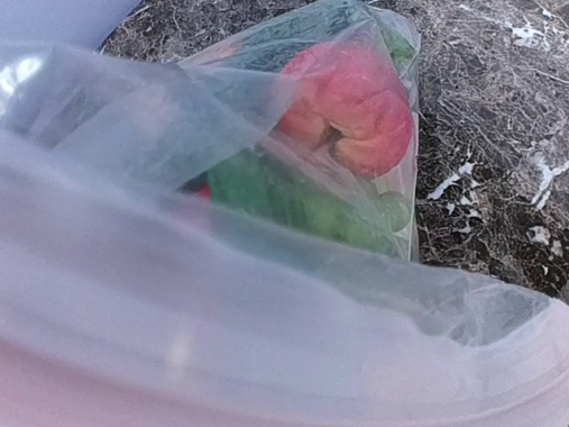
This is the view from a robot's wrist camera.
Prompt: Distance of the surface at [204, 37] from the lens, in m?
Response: It's roughly 0.350 m from the lens.

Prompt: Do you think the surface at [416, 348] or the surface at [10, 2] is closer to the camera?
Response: Pretty sure it's the surface at [416, 348].

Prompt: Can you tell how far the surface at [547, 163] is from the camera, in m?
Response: Close to 0.216 m.

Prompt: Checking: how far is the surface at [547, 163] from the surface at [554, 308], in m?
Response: Estimated: 0.095 m.

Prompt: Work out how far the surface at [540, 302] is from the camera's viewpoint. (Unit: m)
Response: That's 0.198 m.

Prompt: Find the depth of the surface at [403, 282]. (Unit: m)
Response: It's about 0.230 m away.

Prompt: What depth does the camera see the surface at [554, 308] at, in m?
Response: 0.194 m from the camera.

